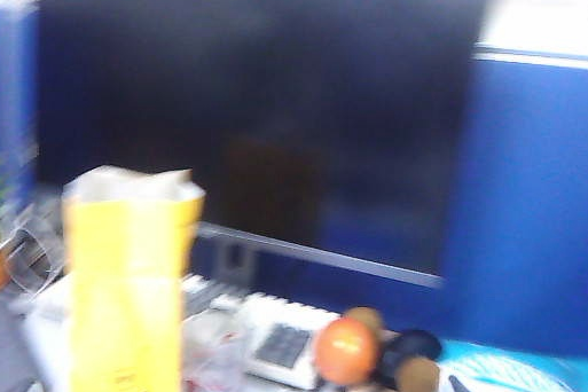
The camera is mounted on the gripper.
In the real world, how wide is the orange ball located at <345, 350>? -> about 78mm
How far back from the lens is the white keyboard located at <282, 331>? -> about 723mm
